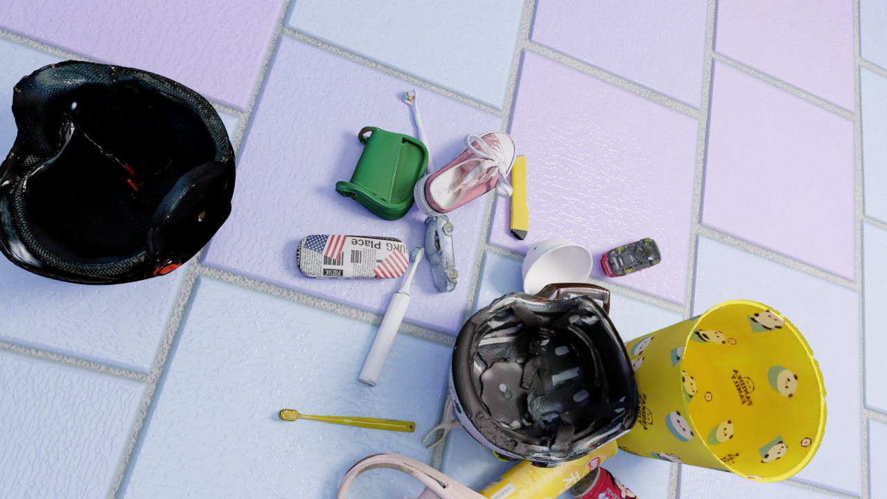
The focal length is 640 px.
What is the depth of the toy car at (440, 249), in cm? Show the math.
Edge pixels: (436, 216), (443, 292)
Real size parallel to the image plane ≈ 11.6 cm
Size in the image = √((443 - 436)² + (292 - 216)²) = 76 px
Depth = focal length × real size / size in the image = 640 × 11.6 / 76 = 97.7 cm
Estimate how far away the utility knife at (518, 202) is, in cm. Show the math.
Edge pixels: (519, 155), (519, 239)
Real size parallel to the image plane ≈ 14.0 cm
Size in the image = 239 - 155 = 84 px
Depth = focal length × real size / size in the image = 640 × 14.0 / 84 = 106.7 cm
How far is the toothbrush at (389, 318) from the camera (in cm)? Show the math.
Edge pixels: (422, 248), (366, 383)
Real size parallel to the image plane ≈ 21.4 cm
Size in the image = √((422 - 366)² + (383 - 248)²) = 146 px
Depth = focal length × real size / size in the image = 640 × 21.4 / 146 = 93.8 cm
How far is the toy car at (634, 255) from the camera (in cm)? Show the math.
Edge pixels: (601, 267), (659, 249)
Real size parallel to the image plane ≈ 10.3 cm
Size in the image = √((659 - 601)² + (267 - 249)²) = 61 px
Depth = focal length × real size / size in the image = 640 × 10.3 / 61 = 108.1 cm
